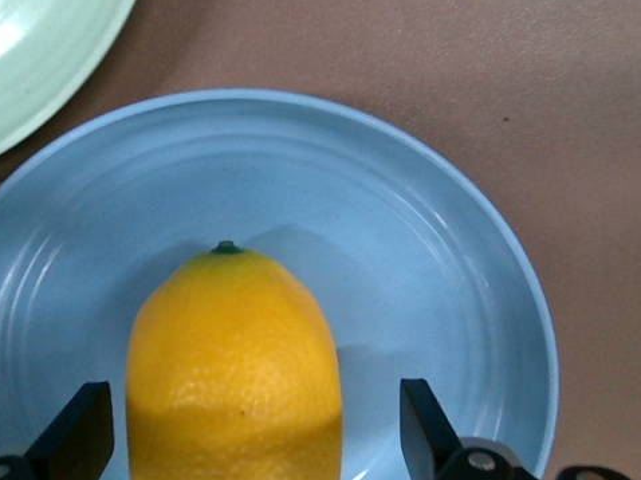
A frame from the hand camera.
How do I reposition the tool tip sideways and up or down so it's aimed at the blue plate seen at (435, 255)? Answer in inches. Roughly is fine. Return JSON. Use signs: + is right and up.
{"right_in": 2, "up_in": 2}
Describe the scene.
A yellow lemon with a greenish tip sits on a round blue plate on a brown surface. Part of a pale green dish shows in the top left corner. Two black gripper fingers reach in from the bottom, one on each side of the lemon.
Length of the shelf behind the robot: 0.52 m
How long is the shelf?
The shelf is 0.52 m long.
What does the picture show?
It shows a lemon on a blue plate, with a gripper's black fingers on either side of it.
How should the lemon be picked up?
Close the fingers gently on both its sides, then lift it straight up.
